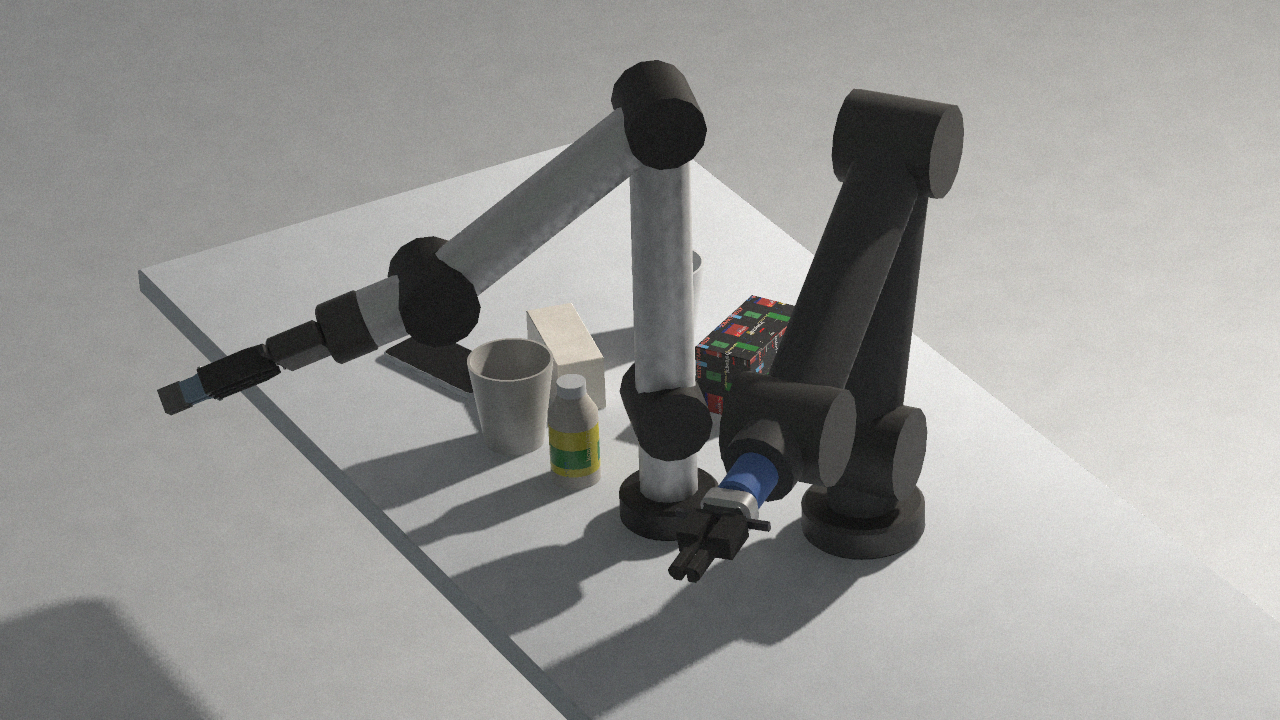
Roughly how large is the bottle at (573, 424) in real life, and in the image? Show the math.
Real size ~ 12.3 cm
Endpoints: (571, 374), (576, 489)
Apparent size = sqrt((576 - 571)**2 + (489 - 374)**2) = 115 px
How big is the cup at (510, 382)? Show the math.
Real size ~ 12.4 cm
Endpoints: (510, 338), (510, 455)
Apparent size = 455 - 338 = 117 px
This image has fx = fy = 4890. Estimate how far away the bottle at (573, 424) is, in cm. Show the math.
Depth = focal length * real size / apparent size = 4890 * 12.3 / 115 = 523.0 cm
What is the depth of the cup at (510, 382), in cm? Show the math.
Depth = focal length * real size / apparent size = 4890 * 12.4 / 117 = 518.3 cm
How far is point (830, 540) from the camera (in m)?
4.894
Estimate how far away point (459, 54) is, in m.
7.387
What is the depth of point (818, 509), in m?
4.917
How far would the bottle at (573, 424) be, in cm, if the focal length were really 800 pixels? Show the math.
Depth = focal length * real size / apparent size = 800 * 12.3 / 115 = 85.6 cm
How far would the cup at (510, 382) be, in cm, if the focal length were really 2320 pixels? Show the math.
Depth = focal length * real size / apparent size = 2320 * 12.4 / 117 = 245.9 cm
